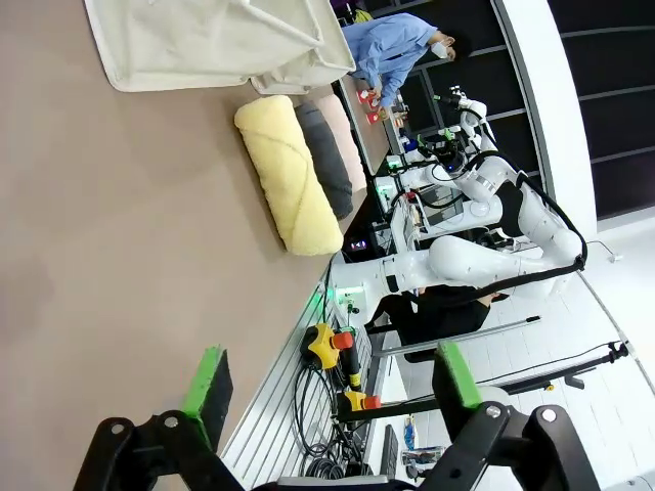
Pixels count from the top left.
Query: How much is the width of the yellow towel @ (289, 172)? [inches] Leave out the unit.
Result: 2.9
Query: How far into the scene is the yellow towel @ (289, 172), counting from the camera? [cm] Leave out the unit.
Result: 45.7
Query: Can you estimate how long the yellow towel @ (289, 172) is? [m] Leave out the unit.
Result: 0.215
